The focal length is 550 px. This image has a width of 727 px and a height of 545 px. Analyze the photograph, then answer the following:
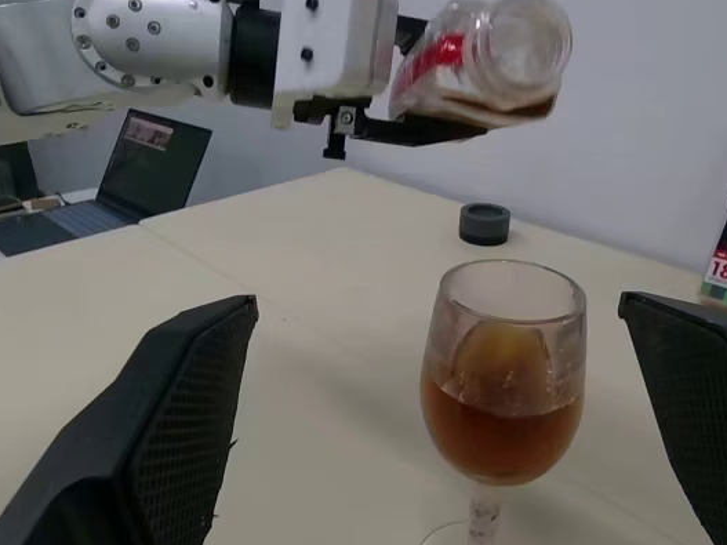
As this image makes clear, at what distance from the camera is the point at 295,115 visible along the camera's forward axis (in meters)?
0.26

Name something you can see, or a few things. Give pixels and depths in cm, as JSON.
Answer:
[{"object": "near-empty bottle", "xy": [491, 57], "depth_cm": 19.2}]

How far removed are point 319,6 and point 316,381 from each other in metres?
0.27

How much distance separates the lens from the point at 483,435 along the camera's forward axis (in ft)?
0.68

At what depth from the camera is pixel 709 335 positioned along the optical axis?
76 mm

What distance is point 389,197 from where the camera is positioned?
31.81 inches

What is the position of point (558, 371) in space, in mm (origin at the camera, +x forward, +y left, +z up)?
(202, -73, -38)

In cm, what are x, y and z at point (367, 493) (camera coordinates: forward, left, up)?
(31.5, -0.3, -12.8)

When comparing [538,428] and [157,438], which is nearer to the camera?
[157,438]

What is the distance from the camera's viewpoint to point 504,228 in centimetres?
66.2

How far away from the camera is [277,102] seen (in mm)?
231

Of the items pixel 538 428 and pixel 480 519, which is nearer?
pixel 538 428

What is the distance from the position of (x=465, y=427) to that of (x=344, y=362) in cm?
22.6

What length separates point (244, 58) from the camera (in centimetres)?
24.8

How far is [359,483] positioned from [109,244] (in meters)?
0.45

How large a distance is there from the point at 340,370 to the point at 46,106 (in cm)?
26.1

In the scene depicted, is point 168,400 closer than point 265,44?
Yes

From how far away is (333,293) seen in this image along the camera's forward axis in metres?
0.54
